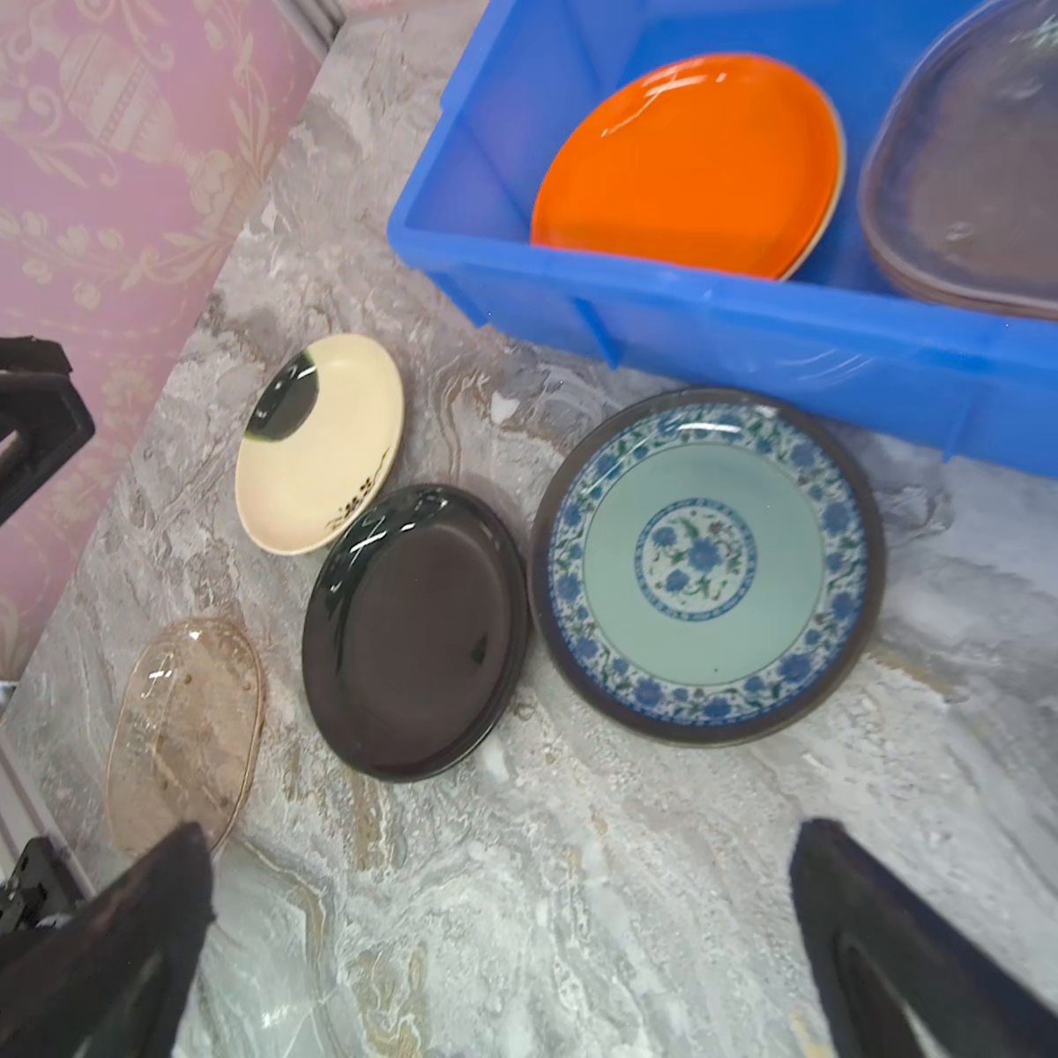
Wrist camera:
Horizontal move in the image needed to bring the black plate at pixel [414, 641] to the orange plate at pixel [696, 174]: right.
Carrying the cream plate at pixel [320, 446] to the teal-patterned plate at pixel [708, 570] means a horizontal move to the right in the frame.
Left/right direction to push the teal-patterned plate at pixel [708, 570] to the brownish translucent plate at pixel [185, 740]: left.
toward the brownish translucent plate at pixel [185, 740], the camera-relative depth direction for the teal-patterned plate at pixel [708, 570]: farther
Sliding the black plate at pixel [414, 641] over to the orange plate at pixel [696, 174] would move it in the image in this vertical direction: up.
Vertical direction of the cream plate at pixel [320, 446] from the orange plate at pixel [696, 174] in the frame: down
